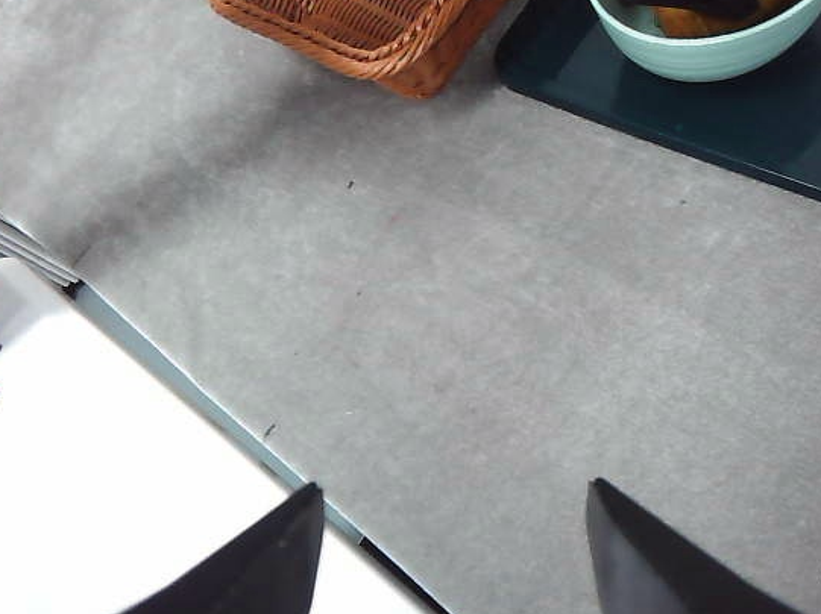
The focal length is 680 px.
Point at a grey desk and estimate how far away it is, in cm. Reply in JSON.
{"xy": [562, 313], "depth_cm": 34.3}
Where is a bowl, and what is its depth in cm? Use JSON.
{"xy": [698, 46], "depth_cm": 29.9}
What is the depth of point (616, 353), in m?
0.326
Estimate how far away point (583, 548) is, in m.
0.299
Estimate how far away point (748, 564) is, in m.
0.275
